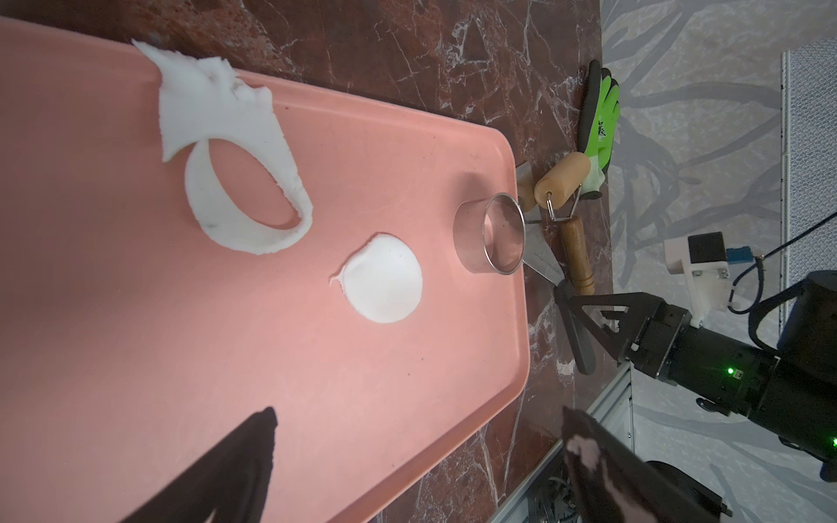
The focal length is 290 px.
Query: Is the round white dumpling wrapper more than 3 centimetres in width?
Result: yep
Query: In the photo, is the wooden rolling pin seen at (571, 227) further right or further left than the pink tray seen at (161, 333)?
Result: right
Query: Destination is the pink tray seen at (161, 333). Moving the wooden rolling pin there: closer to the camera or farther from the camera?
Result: closer
